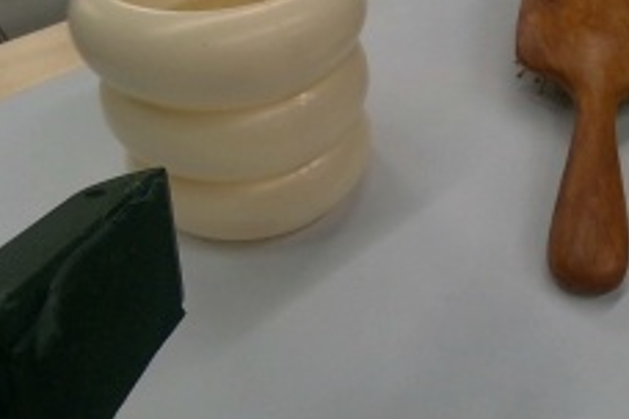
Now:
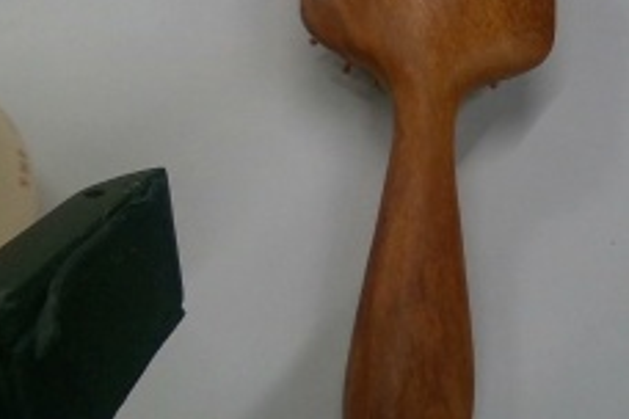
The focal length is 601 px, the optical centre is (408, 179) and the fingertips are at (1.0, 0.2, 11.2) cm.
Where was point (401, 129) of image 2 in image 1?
[581, 111]
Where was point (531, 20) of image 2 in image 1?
out of view
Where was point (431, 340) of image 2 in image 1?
[603, 212]
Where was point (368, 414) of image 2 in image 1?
[564, 246]
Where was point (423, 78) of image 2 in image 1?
[596, 84]
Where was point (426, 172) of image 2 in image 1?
[598, 133]
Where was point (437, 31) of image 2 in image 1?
[604, 58]
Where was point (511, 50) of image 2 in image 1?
out of view
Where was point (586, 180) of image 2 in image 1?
out of view
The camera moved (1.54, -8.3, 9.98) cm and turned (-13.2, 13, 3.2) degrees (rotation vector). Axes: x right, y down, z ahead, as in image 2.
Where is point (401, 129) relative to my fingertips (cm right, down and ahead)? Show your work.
In image 1: (581, 111)
Lens distortion: small
Without the rotation = (581, 111) rotated by (13.2, -13, -3.2) degrees = (437, -37)
Disparity in y = -37 - 129 = -166 px
Pixels from centre = -37 - 179 = -216 px
Depth = (focal length * move down - pixels from centre * move ahead) / disparity = (601 * (-8.3) - (-216) * 9.98) / (-166) = (-4988.3 - (-2155.68)) / (-166) = -2832.62 / (-166) = 17.1 cm
Right of the camera = (x - centre x) * depth / focal length = (401 - 408) * 17.1 / 601 = -0.2 cm
Down from the camera = (y - centre y) * depth / focal length = (129 - 179) * 17.1 / 601 = -1.4 cm
Offset = (right, down, depth) - fingertips = (-0.2, -1.4, 17.1) - (1.0, 0.2, 11.2) = (-1.2, -1.6, 5.9) cm
Would the fingertips close on that exact spot? no
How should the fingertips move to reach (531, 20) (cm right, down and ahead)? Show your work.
In image 1: out of view, so can't triangulate
Estimated depth: about 19.0 cm
Right of the camera = (x - centre x) * depth / focal length = (531 - 408) * 19.0 / 601 = 3.9 cm
Down from the camera = (y - centre y) * depth / focal length = (20 - 179) * 19.0 / 601 = -5.0 cm
Offset = (right, down, depth) - fingertips = (3.9, -5.0, 19.0) - (1.0, 0.2, 11.2) = (2.9, -5.2, 7.8) cm
Would the fingertips close on that exact spot? no
